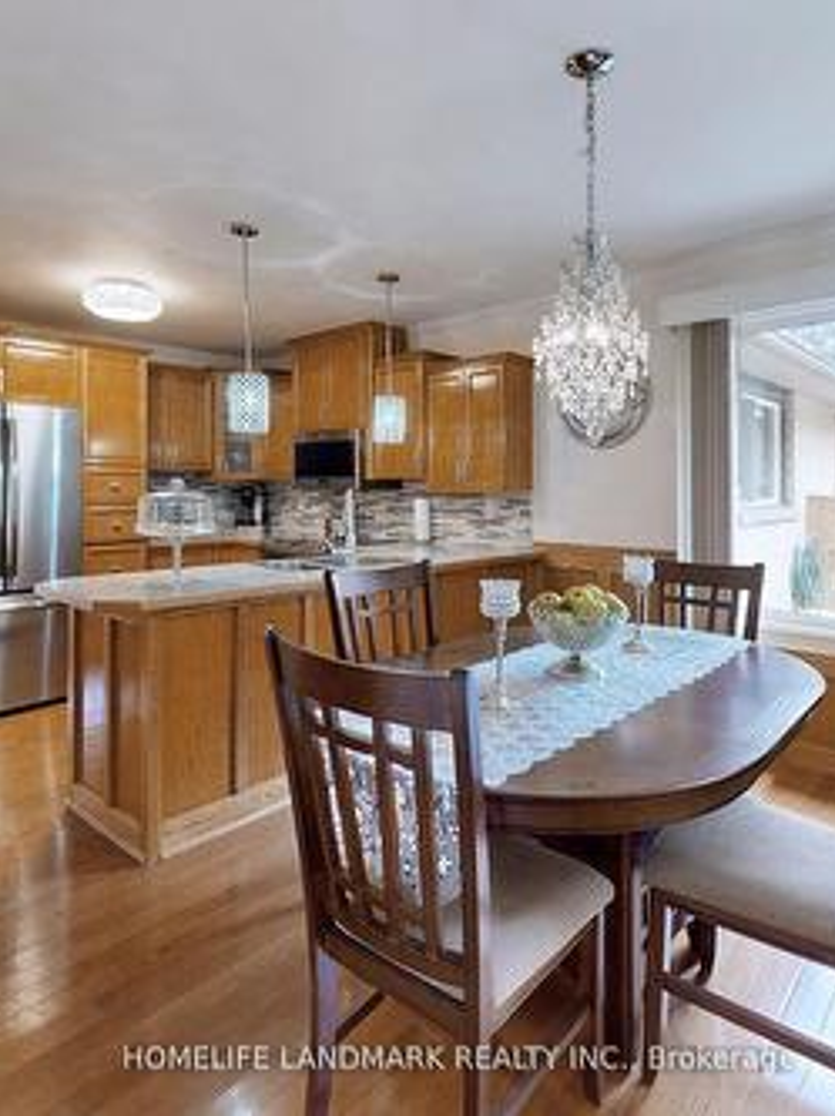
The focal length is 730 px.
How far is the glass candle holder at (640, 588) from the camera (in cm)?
228.7
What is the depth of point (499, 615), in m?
1.869
